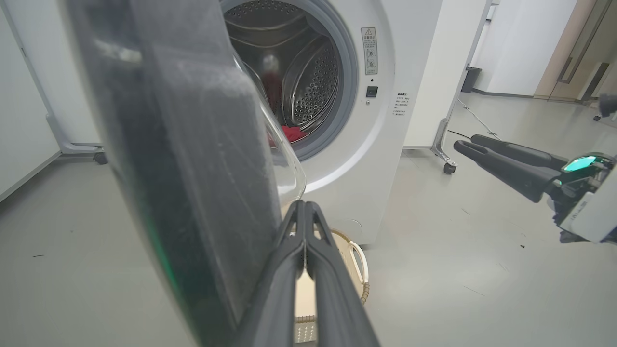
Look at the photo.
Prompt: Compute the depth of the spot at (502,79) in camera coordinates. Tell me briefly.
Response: The depth of the spot at (502,79) is 108.2 in.

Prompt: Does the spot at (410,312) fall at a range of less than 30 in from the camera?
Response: yes

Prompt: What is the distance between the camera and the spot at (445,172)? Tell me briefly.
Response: The depth of the spot at (445,172) is 45.4 in.

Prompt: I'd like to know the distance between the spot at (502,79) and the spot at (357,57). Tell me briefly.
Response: From the spot at (502,79) to the spot at (357,57) it is 134.8 in.

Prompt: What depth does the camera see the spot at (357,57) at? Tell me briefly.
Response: The camera sees the spot at (357,57) at a depth of 16.3 in.

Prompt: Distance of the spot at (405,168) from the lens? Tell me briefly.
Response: Measured from the camera, the spot at (405,168) is 45.8 in away.

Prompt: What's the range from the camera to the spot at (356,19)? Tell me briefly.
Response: The distance from the camera to the spot at (356,19) is 14.9 in.

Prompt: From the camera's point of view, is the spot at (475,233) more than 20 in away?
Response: yes

